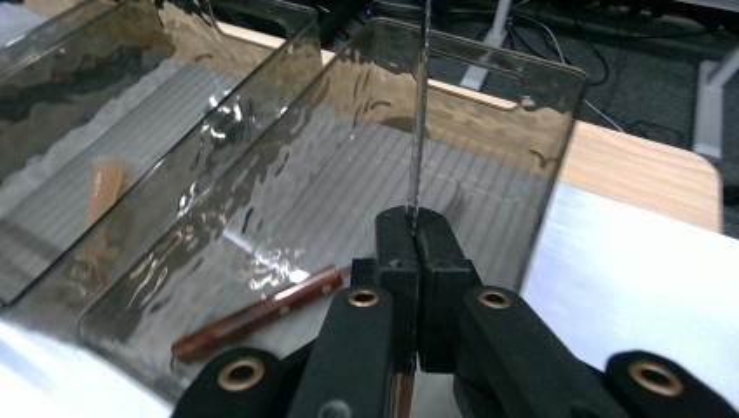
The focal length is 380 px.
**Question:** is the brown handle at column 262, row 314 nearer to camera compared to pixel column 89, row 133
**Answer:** Yes

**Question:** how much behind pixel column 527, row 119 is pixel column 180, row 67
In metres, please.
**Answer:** About 0.09 meters

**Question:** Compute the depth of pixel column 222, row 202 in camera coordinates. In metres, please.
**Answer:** About 0.20 meters

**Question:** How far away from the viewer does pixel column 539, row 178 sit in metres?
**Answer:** About 0.28 meters

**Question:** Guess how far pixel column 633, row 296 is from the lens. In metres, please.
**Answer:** About 0.23 meters

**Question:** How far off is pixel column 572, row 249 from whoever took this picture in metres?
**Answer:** About 0.25 meters

